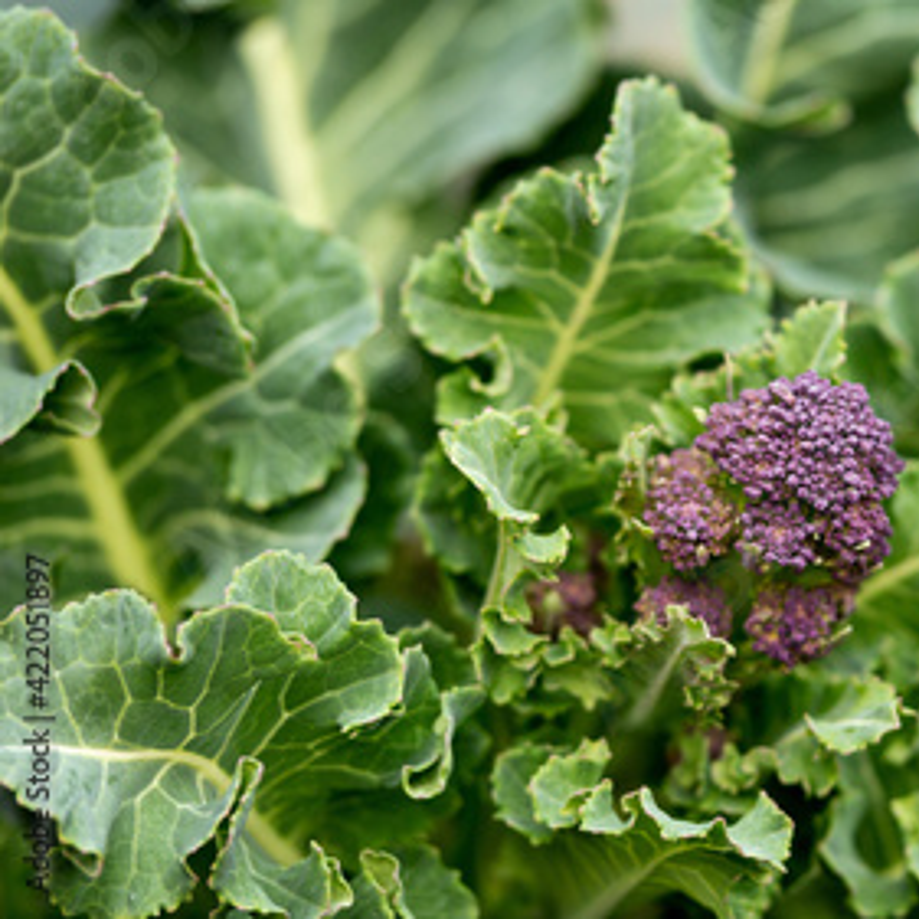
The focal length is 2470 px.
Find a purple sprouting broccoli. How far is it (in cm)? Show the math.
Position in the image: (780, 508)
Opposite edges: (724, 636), (822, 377)
Apparent size = √((822 - 724)² + (636 - 377)²) = 277 px
Real size ≈ 7.0 cm
Distance from the camera = focal length × real size / apparent size = 2470 × 7.0 / 277 = 62.4 cm
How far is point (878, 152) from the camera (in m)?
0.823
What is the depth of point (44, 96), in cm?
65.4
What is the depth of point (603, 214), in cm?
67.0
